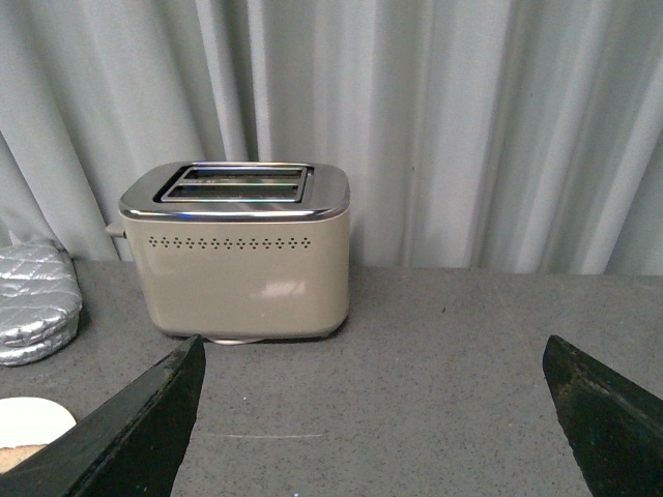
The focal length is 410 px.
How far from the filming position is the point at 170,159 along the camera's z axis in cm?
58.5

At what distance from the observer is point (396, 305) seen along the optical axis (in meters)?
0.577

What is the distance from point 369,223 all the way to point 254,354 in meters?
0.272

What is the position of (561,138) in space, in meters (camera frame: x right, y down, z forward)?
(0.311, -0.156, 0.554)

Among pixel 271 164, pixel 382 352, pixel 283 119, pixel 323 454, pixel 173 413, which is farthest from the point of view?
pixel 283 119

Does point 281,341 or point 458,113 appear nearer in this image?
point 281,341

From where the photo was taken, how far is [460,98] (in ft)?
1.784

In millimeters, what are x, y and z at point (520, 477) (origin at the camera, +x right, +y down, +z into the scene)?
(166, 198, 360)

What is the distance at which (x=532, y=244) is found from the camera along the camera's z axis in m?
0.645

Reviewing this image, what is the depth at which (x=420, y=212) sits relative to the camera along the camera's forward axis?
67.0 cm

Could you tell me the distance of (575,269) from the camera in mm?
665

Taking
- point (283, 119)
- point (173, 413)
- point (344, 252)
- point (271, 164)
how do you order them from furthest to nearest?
point (283, 119) > point (271, 164) > point (344, 252) > point (173, 413)

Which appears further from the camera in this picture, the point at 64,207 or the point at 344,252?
the point at 64,207

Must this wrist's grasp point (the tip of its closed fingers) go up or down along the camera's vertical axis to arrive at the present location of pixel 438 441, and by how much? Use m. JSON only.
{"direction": "down", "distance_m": 0.157}

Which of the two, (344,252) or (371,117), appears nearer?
(344,252)

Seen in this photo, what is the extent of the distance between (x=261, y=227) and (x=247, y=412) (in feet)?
0.625

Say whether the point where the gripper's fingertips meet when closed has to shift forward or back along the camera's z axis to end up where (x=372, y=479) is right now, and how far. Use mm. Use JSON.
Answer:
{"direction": "forward", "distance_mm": 259}

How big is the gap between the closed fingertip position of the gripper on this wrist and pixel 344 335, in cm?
43.0

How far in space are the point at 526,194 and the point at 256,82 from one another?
425 millimetres

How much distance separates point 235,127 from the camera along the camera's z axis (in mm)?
578

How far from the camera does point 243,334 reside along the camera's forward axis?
49.6 cm

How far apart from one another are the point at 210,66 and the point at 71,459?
1.834 feet

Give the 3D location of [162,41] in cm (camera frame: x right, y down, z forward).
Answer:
(-21.5, -26.8, 51.6)

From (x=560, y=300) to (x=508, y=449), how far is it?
28.5 centimetres

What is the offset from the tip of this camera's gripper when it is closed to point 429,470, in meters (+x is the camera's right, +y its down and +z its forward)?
(0.079, 0.172, 0.266)

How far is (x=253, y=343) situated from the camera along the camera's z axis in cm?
51.1

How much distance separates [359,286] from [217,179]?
259 millimetres
